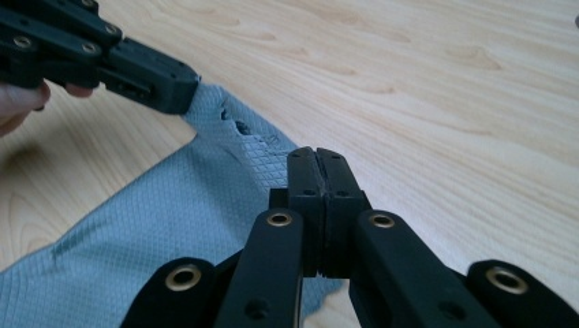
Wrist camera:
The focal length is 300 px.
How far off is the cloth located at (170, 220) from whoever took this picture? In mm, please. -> Around 166mm.
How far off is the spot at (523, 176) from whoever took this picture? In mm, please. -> Around 156mm.
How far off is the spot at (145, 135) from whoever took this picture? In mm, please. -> Around 210mm.
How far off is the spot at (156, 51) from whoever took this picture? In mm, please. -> Around 152mm.
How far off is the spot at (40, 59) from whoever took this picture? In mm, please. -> Around 121mm.
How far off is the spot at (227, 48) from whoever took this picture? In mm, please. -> Around 263mm.
